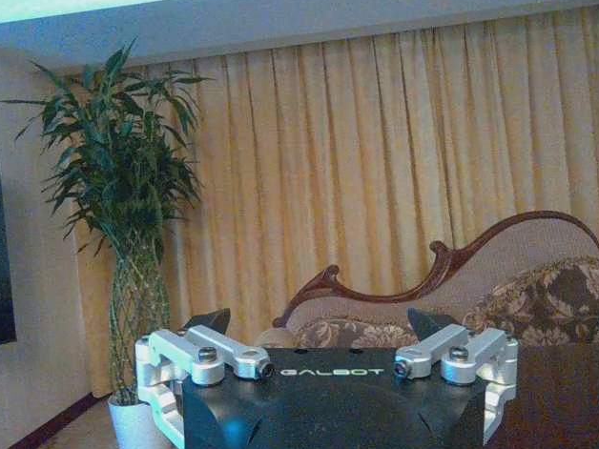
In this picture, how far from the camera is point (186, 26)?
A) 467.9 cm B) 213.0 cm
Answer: B
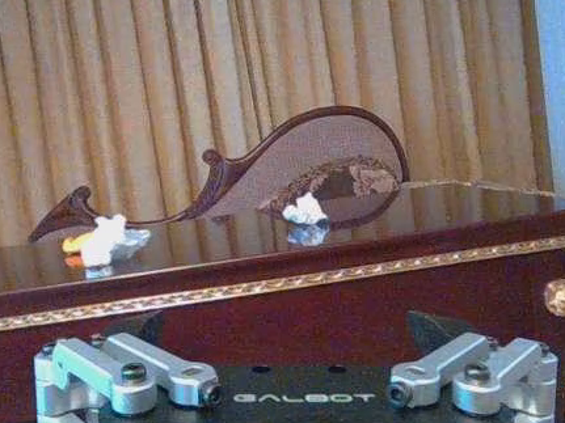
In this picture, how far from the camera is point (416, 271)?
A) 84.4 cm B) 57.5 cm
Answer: B
